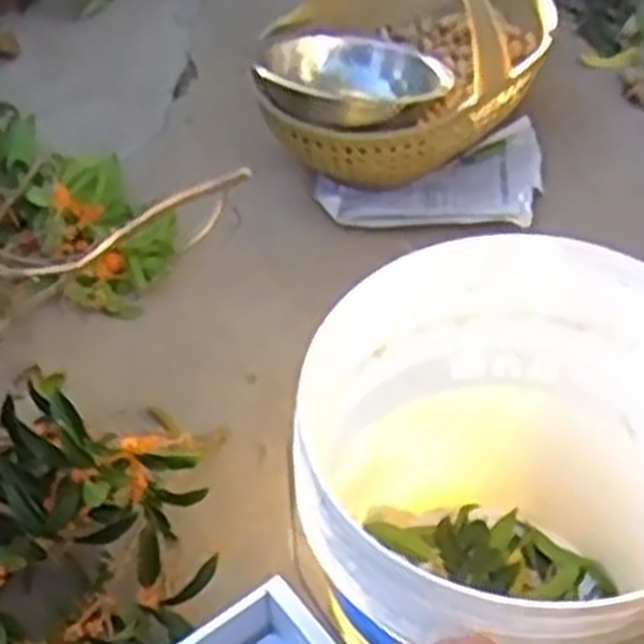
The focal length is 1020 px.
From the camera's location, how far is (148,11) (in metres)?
1.861

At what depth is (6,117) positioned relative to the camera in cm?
149.2

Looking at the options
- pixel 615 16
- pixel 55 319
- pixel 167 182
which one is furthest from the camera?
pixel 615 16

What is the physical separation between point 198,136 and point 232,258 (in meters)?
0.280

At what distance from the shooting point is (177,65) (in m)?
1.712

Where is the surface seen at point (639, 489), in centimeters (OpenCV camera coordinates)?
(28.1, 14.9, 90.1)

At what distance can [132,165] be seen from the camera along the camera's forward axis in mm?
1531

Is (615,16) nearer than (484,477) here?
No

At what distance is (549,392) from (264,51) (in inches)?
28.74

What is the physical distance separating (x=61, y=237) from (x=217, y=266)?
7.81 inches

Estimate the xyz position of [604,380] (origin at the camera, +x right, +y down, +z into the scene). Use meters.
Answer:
(0.233, 0.049, 0.852)

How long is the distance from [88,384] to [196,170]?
411mm

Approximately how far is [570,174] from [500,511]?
60.5 cm

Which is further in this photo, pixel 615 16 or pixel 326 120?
pixel 615 16

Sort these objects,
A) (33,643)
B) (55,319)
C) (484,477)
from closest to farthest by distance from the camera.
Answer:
(33,643)
(484,477)
(55,319)

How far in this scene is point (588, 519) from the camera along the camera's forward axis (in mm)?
963

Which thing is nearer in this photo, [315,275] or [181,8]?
[315,275]

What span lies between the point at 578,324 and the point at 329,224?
0.610 meters

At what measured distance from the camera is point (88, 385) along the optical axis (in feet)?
3.961

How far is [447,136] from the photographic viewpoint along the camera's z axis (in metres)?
1.405

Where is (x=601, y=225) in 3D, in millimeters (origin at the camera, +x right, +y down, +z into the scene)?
(372, -125, 1401)

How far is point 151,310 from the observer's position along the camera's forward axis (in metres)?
1.284

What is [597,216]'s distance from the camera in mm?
1419
